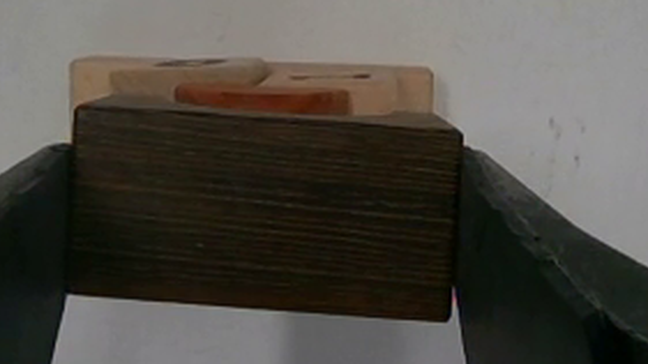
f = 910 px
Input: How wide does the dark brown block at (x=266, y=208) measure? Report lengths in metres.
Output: ~0.029 metres
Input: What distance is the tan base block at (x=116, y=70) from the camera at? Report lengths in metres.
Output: ~0.222 metres
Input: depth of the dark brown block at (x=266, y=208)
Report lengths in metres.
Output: ~0.136 metres
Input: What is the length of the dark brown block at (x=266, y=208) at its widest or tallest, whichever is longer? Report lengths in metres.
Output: ~0.058 metres
